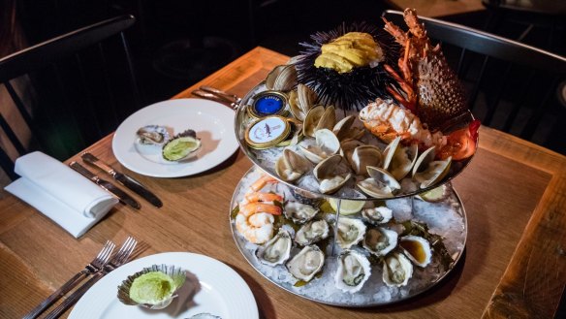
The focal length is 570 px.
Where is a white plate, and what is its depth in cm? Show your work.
Pixel: (175, 123)
Edges: (112, 148), (233, 127)
Size in pixels = √((233 − 112)² + (148 − 127)²) = 123 px
Real size ≈ 22.9 cm
Depth = focal length × real size / size in pixels = 570 × 22.9 / 123 = 106.1 cm
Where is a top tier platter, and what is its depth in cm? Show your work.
Pixel: (308, 178)
Edges: (236, 138), (452, 178)
Size in pixels = √((452 − 236)² + (178 − 138)²) = 220 px
Real size ≈ 30.1 cm
Depth = focal length × real size / size in pixels = 570 × 30.1 / 220 = 78.0 cm
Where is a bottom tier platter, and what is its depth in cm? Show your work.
Pixel: (373, 289)
Edges: (235, 242), (464, 246)
Size in pixels = √((464 − 235)² + (246 − 242)²) = 229 px
Real size ≈ 33.9 cm
Depth = focal length × real size / size in pixels = 570 × 33.9 / 229 = 84.4 cm
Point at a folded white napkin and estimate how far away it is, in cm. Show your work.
Pixel: (60, 193)
Edges: (15, 167), (103, 216)
Size in pixels = √((103 − 15)² + (216 − 167)²) = 101 px
Real size ≈ 16.1 cm
Depth = focal length × real size / size in pixels = 570 × 16.1 / 101 = 90.9 cm
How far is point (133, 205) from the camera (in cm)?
94.9
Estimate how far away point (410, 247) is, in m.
0.832
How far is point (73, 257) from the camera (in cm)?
87.1
